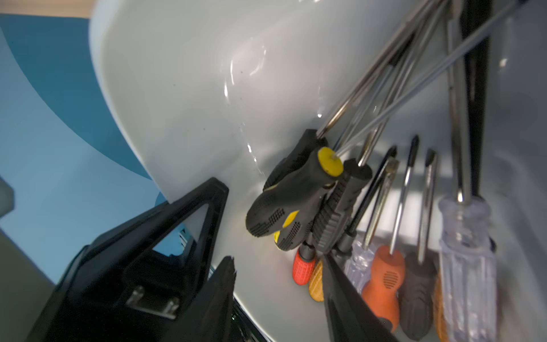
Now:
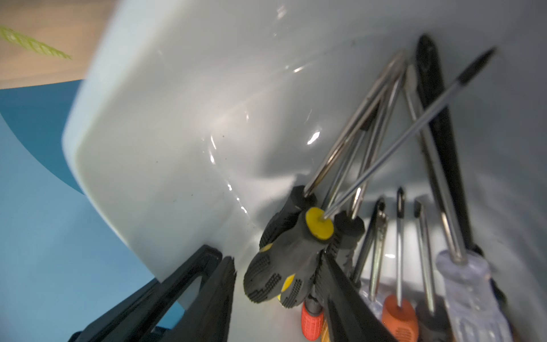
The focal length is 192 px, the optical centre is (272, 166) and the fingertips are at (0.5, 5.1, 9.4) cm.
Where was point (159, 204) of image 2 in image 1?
[177, 129]
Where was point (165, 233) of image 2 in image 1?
[180, 159]
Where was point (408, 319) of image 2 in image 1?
[397, 265]
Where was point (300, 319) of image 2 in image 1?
[292, 265]
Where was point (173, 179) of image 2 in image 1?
[192, 108]
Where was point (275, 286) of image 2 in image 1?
[278, 220]
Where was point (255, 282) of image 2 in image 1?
[258, 216]
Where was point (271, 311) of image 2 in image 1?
[268, 250]
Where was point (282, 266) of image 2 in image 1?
[287, 202]
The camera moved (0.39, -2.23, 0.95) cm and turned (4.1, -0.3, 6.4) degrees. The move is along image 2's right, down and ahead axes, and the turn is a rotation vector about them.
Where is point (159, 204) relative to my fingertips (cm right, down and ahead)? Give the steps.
Match in image 1: (177, 129)
Lens distortion: small, but non-square pixels can throw off triangulation
Depth by eye ~ 9.3 cm
Right of the camera = (x - centre x) * depth / focal length = (159 - 272) * 9.3 / 192 = -5.5 cm
Down from the camera = (y - centre y) * depth / focal length = (204 - 166) * 9.3 / 192 = 1.8 cm
Offset = (right, down, depth) - fingertips = (-5.5, 1.8, 9.3) - (0.5, 5.1, 9.4) = (-6.0, -3.3, -0.1) cm
Between the fingers? no
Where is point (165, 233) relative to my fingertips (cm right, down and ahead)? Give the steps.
Match in image 1: (180, 159)
Lens distortion: small, but non-square pixels can throw off triangulation
Depth by eye ~ 9.7 cm
Right of the camera ~ -5.4 cm
Down from the camera ~ 3.2 cm
Offset = (right, down, depth) - fingertips = (-5.4, 3.2, 9.7) - (0.5, 5.1, 9.4) = (-5.9, -1.9, 0.3) cm
Between the fingers? no
